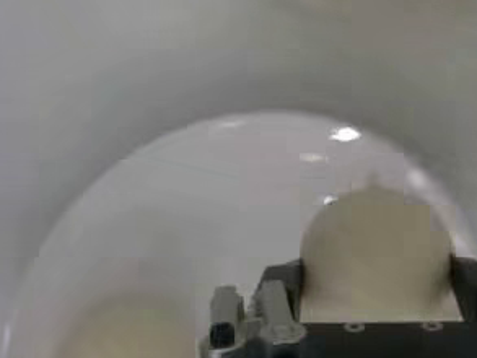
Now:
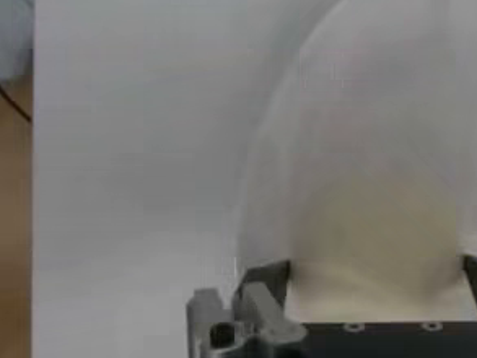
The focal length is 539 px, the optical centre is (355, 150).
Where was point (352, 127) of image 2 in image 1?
[113, 264]
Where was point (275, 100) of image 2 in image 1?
[45, 248]
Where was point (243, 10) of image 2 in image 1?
[33, 175]
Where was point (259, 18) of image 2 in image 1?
[46, 181]
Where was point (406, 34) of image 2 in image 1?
[157, 197]
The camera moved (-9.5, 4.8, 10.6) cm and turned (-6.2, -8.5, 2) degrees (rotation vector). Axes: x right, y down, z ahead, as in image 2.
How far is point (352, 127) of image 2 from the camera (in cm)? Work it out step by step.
Same point in image 1: (113, 264)
Lens distortion: small
Without the rotation = (113, 264) rotated by (6.2, 8.5, -2) degrees = (210, 206)
Disparity in x = 210 - 352 = -142 px
Pixels from centre = 210 - 355 = -145 px
Depth = (focal length * move right - pixels from centre * move ahead) / disparity = (539 * (-9.5) - (-145) * 10.6) / (-142) = (-5120.5 - (-1537)) / (-142) = -3583.5 / (-142) = 25.2 cm
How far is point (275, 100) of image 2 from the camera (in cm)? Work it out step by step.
Same point in image 1: (45, 248)
Lens distortion: small
Without the rotation = (45, 248) rotated by (6.2, 8.5, -2) degrees = (149, 193)
Disparity in x = 149 - 275 = -126 px
Pixels from centre = 149 - 355 = -206 px
Depth = (focal length * move right - pixels from centre * move ahead) / disparity = (539 * (-9.5) - (-206) * 10.6) / (-126) = (-5120.5 - (-2183.6)) / (-126) = -2936.9 / (-126) = 23.3 cm
